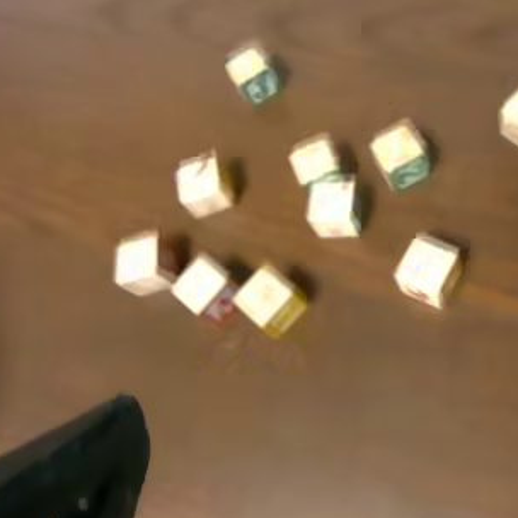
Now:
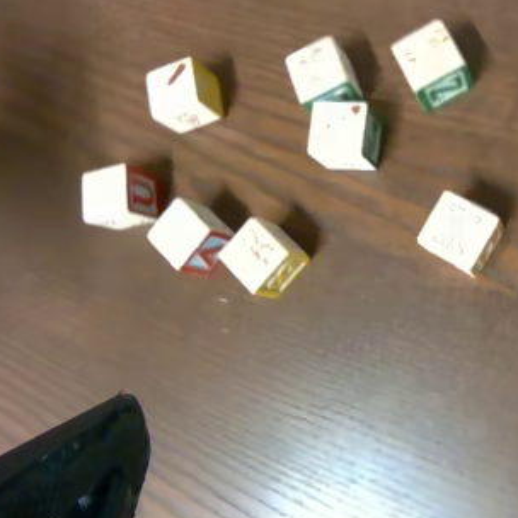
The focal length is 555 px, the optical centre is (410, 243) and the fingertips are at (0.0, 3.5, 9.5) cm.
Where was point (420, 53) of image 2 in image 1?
[391, 146]
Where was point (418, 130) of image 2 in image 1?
[390, 206]
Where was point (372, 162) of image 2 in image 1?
[356, 229]
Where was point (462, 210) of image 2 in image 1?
[431, 244]
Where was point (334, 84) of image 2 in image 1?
[327, 171]
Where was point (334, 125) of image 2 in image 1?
[328, 199]
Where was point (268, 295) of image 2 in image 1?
[273, 334]
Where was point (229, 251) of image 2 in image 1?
[242, 295]
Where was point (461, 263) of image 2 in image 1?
[430, 288]
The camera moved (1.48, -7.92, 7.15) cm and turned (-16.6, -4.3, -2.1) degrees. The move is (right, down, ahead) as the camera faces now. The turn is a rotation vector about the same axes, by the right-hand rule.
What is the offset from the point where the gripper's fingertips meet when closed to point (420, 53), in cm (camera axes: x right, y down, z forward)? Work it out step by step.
In image 1: (391, 146)
Lens distortion: small
With the camera's turn undone = (391, 146) rotated by (16.6, 4.3, 2.1) degrees = (440, -34)
Disparity in y = -34 - 53 = -87 px
Pixels from centre = -34 - 243 = -277 px
Depth = (focal length * move down - pixels from centre * move ahead) / disparity = (555 * (-7.92) - (-277) * 7.15) / (-87) = (-4395.6 - (-1980.55)) / (-87) = -2415.05 / (-87) = 27.8 cm
Right of the camera = (x - centre x) * depth / focal length = (420 - 410) * 27.8 / 555 = 0.5 cm
Down from the camera = (y - centre y) * depth / focal length = (53 - 243) * 27.8 / 555 = -9.5 cm
From the fingertips = (right, down, depth) - fingertips = (0.5, -9.5, 27.8) - (0.0, 3.5, 9.5) = (0.5, -13.0, 18.3) cm
Would the fingertips close on that exact spot? no
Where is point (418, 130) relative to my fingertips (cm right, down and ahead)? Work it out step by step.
In image 1: (390, 206)
Lens distortion: small
With the camera's turn undone = (390, 206) rotated by (16.6, 4.3, 2.1) degrees = (437, 36)
Disparity in y = 36 - 130 = -94 px
Pixels from centre = 36 - 243 = -207 px
Depth = (focal length * move down - pixels from centre * move ahead) / disparity = (555 * (-7.92) - (-207) * 7.15) / (-94) = (-4395.6 - (-1480.05)) / (-94) = -2915.55 / (-94) = 31.0 cm
Right of the camera = (x - centre x) * depth / focal length = (418 - 410) * 31.0 / 555 = 0.4 cm
Down from the camera = (y - centre y) * depth / focal length = (130 - 243) * 31.0 / 555 = -6.3 cm
From the fingertips = (right, down, depth) - fingertips = (0.4, -6.3, 31.0) - (0.0, 3.5, 9.5) = (0.4, -9.8, 21.5) cm
Would the fingertips close on that exact spot? no
